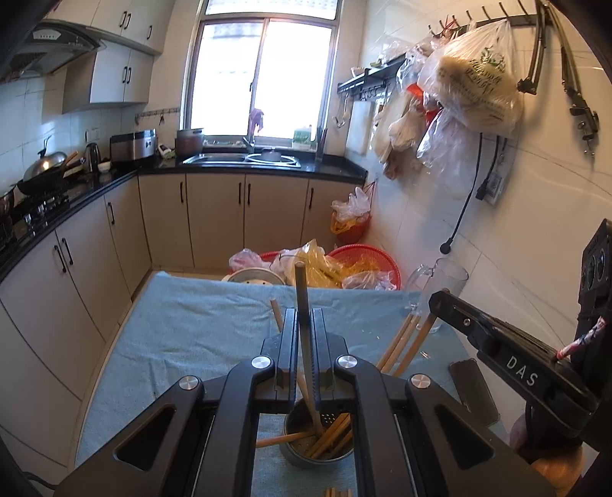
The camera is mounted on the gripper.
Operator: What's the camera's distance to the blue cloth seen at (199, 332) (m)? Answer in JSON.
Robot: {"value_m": 0.373}
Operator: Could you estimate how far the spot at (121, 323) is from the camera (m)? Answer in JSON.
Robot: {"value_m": 1.047}
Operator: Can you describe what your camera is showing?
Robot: A gripper is over a table with a blue cover and a dark container of wooden sticks, in a kitchen with pale cupboards, dark counters and plastic bags hanging on the right wall.
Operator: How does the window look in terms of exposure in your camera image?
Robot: Very bright and overexposed
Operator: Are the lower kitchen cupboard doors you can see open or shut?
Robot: The lower cupboard doors are shut.
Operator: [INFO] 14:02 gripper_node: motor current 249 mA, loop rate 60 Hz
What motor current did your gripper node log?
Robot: The logged motor current was 249 mA.
